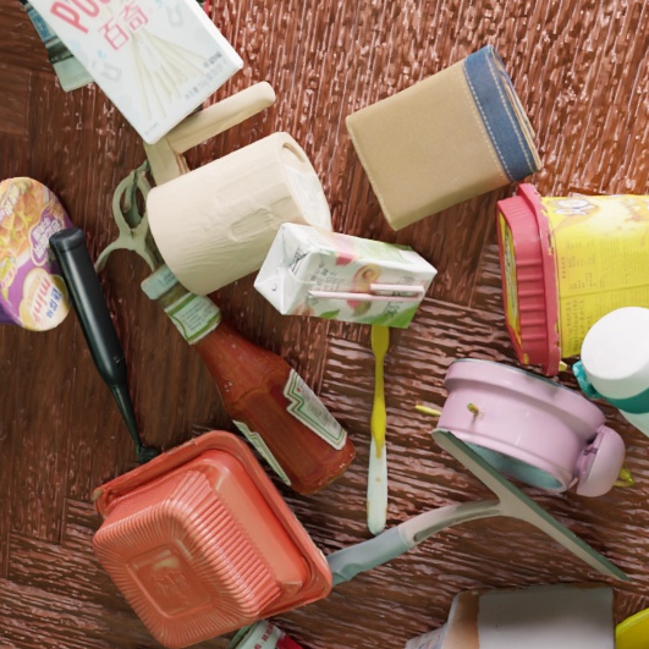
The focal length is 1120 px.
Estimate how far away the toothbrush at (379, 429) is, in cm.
87.7
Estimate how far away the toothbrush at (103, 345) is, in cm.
87.7
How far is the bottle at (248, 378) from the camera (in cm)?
84.9
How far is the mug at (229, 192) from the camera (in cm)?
79.4
